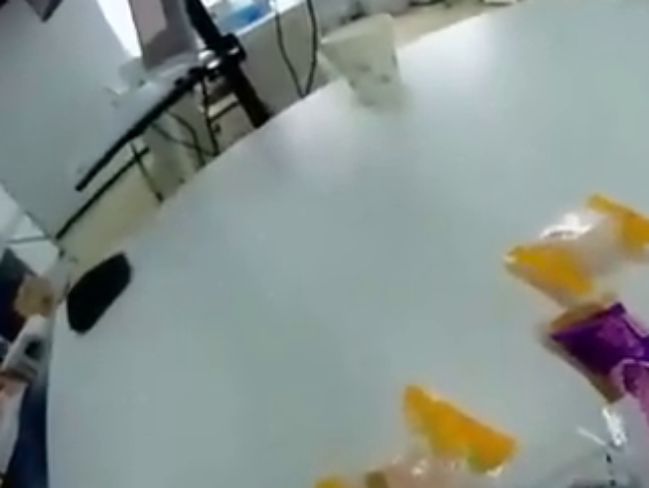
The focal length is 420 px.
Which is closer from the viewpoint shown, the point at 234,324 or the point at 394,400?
the point at 394,400

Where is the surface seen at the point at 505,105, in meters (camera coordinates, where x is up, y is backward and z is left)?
(0.129, -0.339, -0.149)

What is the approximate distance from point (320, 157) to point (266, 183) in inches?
2.27

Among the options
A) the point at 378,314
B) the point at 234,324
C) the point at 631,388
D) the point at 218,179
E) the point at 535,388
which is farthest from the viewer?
the point at 218,179

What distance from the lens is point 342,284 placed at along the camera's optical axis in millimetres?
265

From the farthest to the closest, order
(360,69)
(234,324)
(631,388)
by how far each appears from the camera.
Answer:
(360,69)
(234,324)
(631,388)

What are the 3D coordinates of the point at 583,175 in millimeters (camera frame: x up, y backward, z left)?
(52, -240, -163)

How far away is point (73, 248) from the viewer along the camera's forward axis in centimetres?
320.9

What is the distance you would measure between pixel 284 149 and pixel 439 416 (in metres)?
0.354

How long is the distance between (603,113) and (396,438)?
0.294 m

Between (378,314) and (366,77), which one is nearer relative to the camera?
(378,314)

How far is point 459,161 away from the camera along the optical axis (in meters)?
0.303

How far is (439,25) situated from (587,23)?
10.284 feet

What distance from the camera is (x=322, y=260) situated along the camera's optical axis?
0.291m

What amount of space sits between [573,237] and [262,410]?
18.9 cm

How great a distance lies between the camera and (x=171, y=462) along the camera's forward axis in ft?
0.757

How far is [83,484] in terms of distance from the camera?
0.855 feet

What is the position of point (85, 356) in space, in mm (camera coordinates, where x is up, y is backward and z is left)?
(-96, -380, 252)

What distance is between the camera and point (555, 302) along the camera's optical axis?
186mm

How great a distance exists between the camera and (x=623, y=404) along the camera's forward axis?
0.119 meters

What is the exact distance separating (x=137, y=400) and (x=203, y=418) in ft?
0.272

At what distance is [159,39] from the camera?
658mm
